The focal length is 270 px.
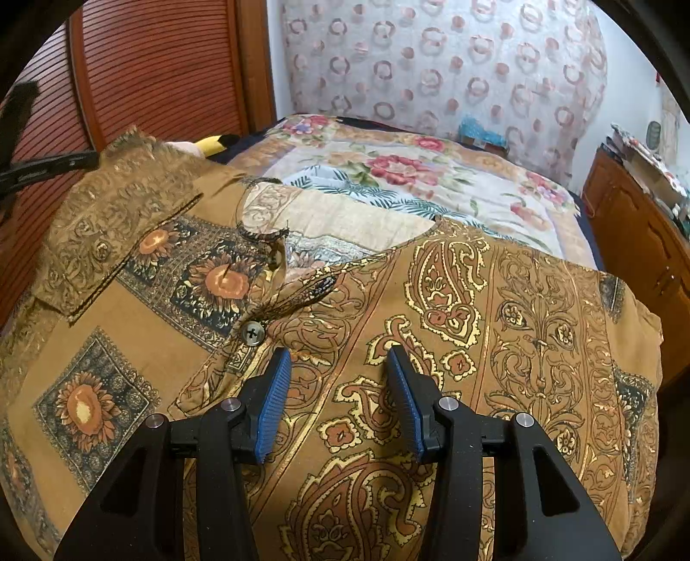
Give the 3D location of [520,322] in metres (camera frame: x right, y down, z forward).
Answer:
(0.112, 0.022, 0.134)

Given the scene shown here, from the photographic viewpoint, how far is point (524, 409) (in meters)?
0.099

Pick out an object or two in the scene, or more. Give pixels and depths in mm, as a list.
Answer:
- brown shirt (517, 324): 133 mm

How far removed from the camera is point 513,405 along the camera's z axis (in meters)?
0.102

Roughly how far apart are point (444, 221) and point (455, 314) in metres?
0.091

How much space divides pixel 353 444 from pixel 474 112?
1.906 metres

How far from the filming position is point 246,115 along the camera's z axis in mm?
1012

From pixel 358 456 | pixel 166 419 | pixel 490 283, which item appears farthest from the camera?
pixel 490 283

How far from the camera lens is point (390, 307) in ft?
0.467

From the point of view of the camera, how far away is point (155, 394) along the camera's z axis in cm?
10.7

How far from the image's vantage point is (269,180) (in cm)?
24.7

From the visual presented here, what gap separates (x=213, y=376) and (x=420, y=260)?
5.36 inches

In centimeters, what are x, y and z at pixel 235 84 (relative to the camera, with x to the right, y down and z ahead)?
(-44.6, -88.6, 86.0)

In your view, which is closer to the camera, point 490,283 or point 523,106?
point 490,283

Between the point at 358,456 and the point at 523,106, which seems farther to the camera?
the point at 523,106

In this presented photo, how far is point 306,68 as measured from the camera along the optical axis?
1.484m

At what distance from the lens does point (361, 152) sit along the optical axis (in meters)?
0.938

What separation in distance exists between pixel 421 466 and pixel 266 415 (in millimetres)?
70
